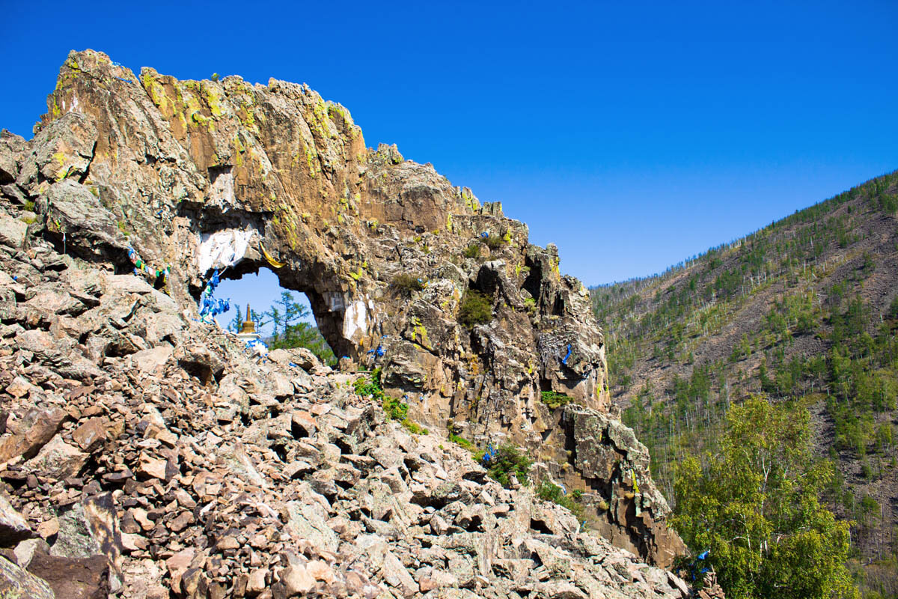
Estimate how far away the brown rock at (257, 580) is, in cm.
621.5
